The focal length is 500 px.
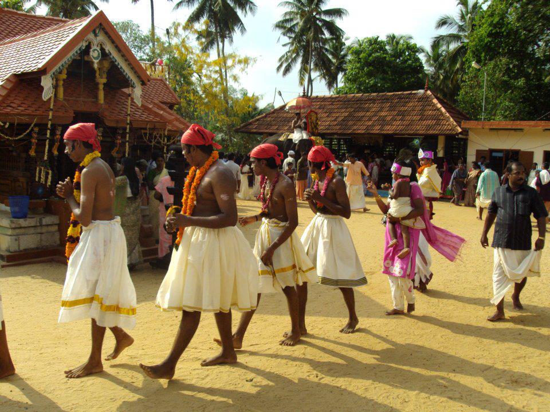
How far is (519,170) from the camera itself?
560cm

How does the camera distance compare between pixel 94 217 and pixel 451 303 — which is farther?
pixel 451 303

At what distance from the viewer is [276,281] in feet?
15.4

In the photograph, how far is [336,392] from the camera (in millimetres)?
3760

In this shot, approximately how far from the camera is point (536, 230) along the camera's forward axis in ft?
41.1

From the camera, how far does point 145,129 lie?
36.5ft

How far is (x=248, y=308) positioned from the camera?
3.93m

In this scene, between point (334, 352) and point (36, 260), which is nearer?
point (334, 352)

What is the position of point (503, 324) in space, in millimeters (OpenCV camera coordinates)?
(2497, 1297, 5445)

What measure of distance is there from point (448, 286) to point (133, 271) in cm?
472

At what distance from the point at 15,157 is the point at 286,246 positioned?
736cm

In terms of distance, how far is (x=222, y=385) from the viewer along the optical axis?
3777mm

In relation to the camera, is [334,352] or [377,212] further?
[377,212]

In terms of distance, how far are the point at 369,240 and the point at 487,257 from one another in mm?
2481

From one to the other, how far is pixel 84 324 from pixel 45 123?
15.5 ft

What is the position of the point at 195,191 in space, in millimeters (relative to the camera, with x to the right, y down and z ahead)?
(-616, -108, 3844)

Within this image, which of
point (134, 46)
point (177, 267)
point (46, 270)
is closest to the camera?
point (177, 267)

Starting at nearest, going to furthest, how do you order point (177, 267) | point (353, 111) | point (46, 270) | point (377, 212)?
point (177, 267) < point (46, 270) < point (377, 212) < point (353, 111)

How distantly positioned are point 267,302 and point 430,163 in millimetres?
4541

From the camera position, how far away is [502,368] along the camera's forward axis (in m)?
4.27

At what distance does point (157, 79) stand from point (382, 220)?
42.8 feet

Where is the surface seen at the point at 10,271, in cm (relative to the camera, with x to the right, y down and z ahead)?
(-403, 100, 760)

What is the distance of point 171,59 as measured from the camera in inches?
1174
